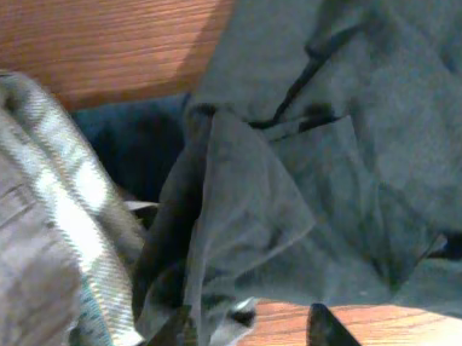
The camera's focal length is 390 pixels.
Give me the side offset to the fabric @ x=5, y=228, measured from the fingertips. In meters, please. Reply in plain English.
The left/right gap between the gripper fingers and the fabric @ x=5, y=228 measures 0.126 meters left.
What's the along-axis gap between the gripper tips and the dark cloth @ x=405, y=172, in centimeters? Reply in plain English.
Along the tool axis, the dark cloth @ x=405, y=172 sits beyond the tool tip by 15.0 centimeters.
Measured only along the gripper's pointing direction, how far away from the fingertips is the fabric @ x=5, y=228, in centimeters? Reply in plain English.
For the fingertips to be even with the fabric @ x=5, y=228, the arm must advance 9.6 centimeters.
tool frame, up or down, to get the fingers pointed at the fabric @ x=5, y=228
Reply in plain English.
To aim directly at the fabric @ x=5, y=228, the end effector must shift, in its own frame, down.
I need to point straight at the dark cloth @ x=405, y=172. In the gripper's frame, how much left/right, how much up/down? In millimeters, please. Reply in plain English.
To line the gripper up with the dark cloth @ x=405, y=172 in its own frame, it should move 93 millimeters right and 27 millimeters down.
